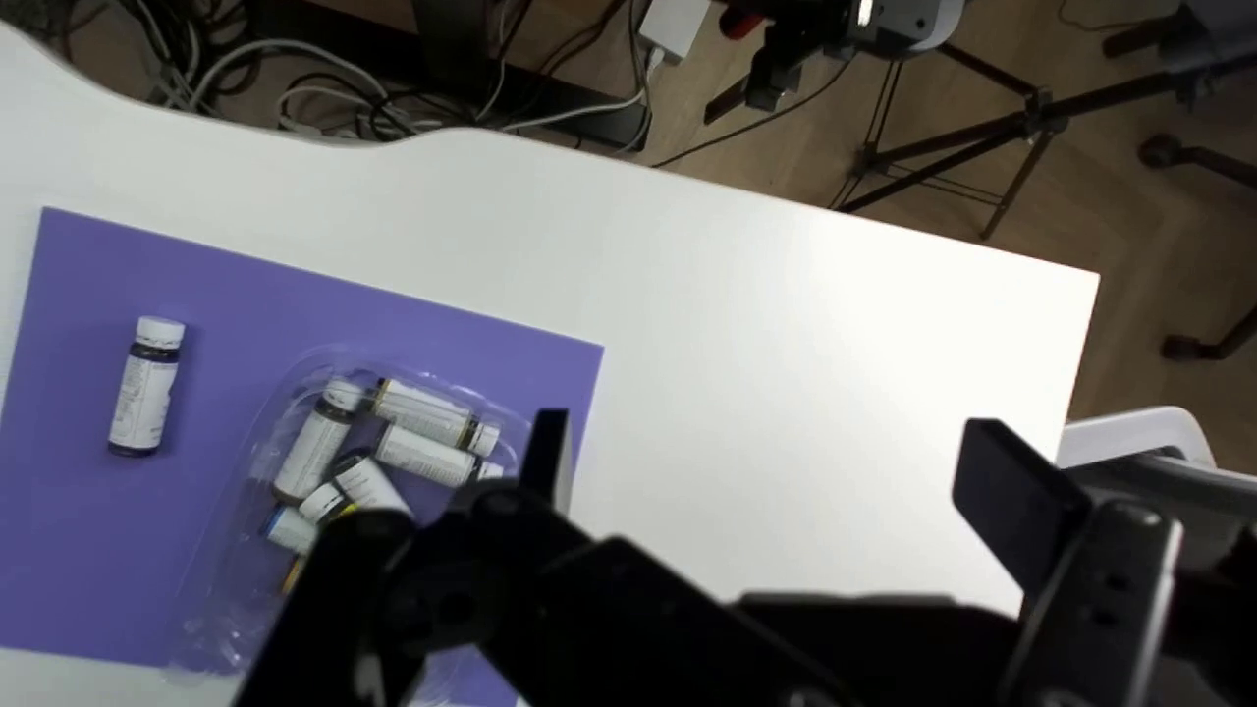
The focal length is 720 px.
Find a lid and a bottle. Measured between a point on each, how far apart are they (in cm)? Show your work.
Lid: pixel (159, 332), depth ≈ 39.8 cm
Bottle: pixel (150, 369), depth ≈ 39.7 cm
Difference in the image plane ≈ 2.1 cm
Depth difference = 39.8 − 39.7 = 0.1 cm
Total distance = √(difference in the image plane² + depth difference²) = √(2.1² + 0.1²) = 2.1 cm
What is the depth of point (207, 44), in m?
1.177
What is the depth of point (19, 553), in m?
0.416
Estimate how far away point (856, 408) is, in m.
0.521
